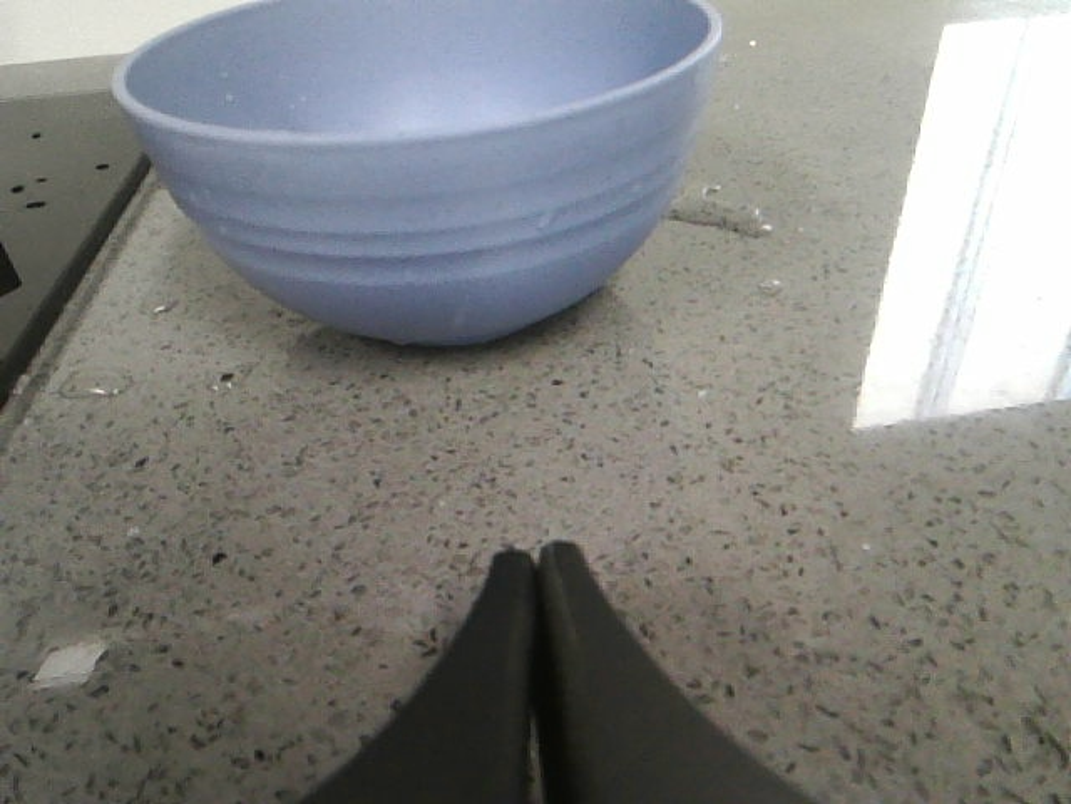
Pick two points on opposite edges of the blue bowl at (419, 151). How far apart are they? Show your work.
True span: about 12.0 cm
Edge pixels: (158, 172), (681, 172)
Apparent span = 681 - 158 = 523 px
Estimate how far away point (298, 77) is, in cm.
26.0
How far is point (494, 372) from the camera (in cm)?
21.7
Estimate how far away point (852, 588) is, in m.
0.155
